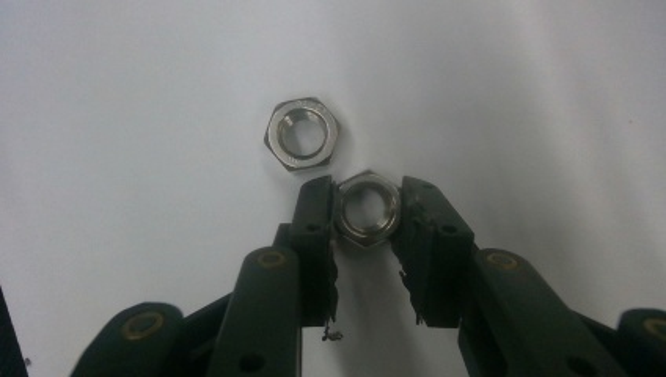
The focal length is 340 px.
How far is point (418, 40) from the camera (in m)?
0.113
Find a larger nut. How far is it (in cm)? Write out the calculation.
Position in the image: (299, 110)
Edge pixels: (264, 140), (338, 127)
Span in the image = √((338 − 264)² + (140 − 127)²) = 75 px
Real span ≈ 2.3 cm
Distance = focal length × real span / span in the image = 340 × 2.3 / 75 = 10.4 cm
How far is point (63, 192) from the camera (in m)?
0.114
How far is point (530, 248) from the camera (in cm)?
11.1
